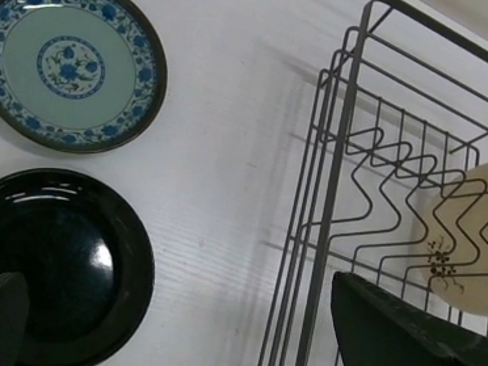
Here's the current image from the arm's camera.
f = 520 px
Prompt: Answer up or down. In the frame, which way is the teal plate @ column 70, row 66 from the black plate @ column 53, row 226?
Response: up

Prompt: Which horizontal direction must the teal plate @ column 70, row 66 itself travel to be centred in the picture?
Response: right

Prompt: Are my jaws positioned on the left of the black plate @ column 53, row 226? Answer yes or no.
Response: no

